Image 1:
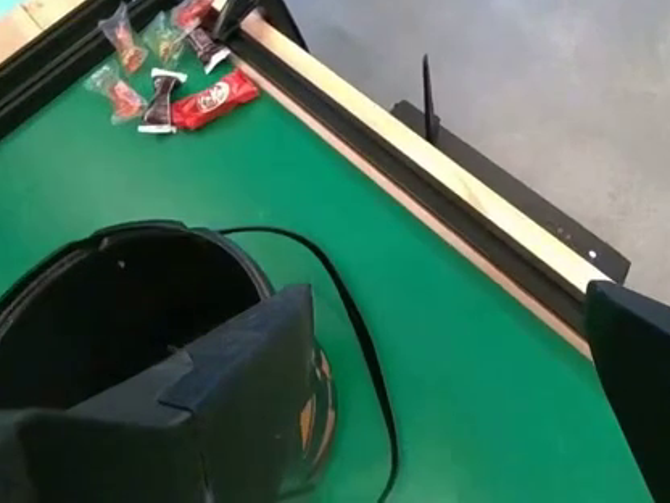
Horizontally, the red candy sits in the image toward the left.
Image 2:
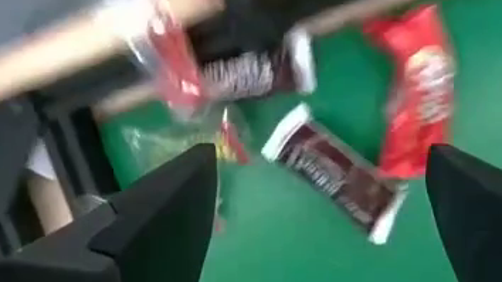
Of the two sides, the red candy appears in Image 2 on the right.
